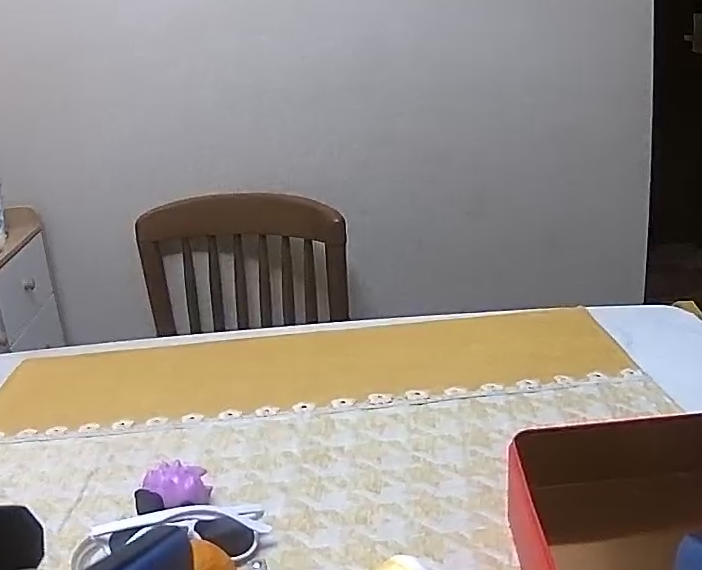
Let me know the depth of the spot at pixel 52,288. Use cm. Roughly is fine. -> The camera is 147 cm from the spot at pixel 52,288.
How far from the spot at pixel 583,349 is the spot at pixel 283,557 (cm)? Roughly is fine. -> Best guess: 41 cm.
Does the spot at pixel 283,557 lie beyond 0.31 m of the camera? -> Yes.
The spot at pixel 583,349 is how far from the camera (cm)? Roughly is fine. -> Close to 74 cm.
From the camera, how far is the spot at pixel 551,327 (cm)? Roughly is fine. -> I'd say 80 cm.
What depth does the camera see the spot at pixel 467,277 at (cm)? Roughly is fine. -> Roughly 157 cm.
